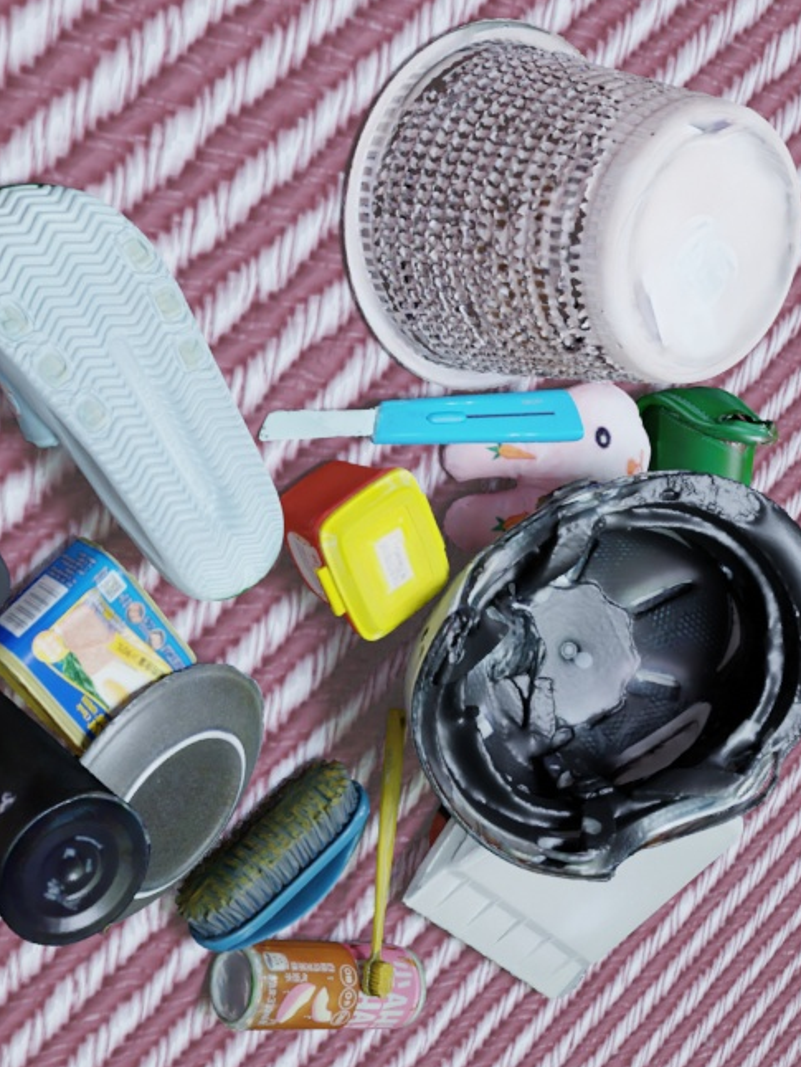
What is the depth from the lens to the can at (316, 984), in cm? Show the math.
Opposite edges: (206, 986), (425, 986)
Actual span across the view: about 14.7 cm
Span in pixels = 425 - 206 = 219 px
Focal length: about 1520 px
Distance from the camera = focal length * actual span / span in pixels = 1520 * 14.7 / 219 = 102.0 cm
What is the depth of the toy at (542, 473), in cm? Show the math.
Opposite edges: (442, 524), (644, 426)
Actual span across the view: about 15.0 cm
Span in pixels = sqrt((644 - 442)^2 + (524 - 426)^2) = 225 px
Distance from the camera = focal length * actual span / span in pixels = 1520 * 15.0 / 225 = 101.3 cm
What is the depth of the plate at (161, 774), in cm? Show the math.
Opposite edges: (234, 667), (119, 918)
Actual span across the view: about 16.1 cm
Span in pixels = sqrt((234 - 119)^2 + (918 - 667)^2) = 276 px
Distance from the camera = focal length * actual span / span in pixels = 1520 * 16.1 / 276 = 88.7 cm
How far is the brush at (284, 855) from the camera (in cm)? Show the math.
Opposite edges: (197, 942), (360, 783)
Actual span across the view: about 14.5 cm
Span in pixels = sqrt((360 - 197)^2 + (942 - 783)^2) = 228 px
Distance from the camera = focal length * actual span / span in pixels = 1520 * 14.5 / 228 = 96.7 cm
